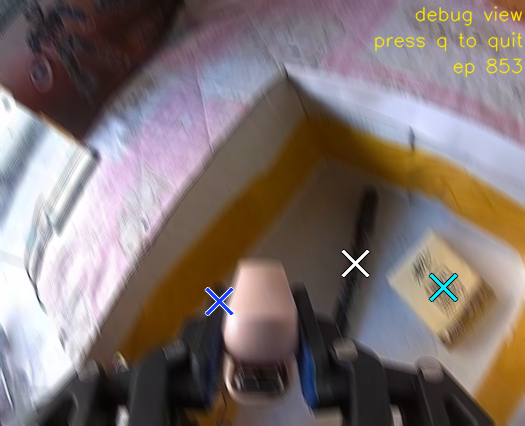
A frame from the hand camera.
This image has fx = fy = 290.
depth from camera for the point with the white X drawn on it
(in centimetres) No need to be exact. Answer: 22
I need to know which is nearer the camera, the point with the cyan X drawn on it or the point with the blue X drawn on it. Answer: point with the blue X drawn on it
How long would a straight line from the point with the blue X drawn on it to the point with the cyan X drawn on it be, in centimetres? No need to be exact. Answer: 16
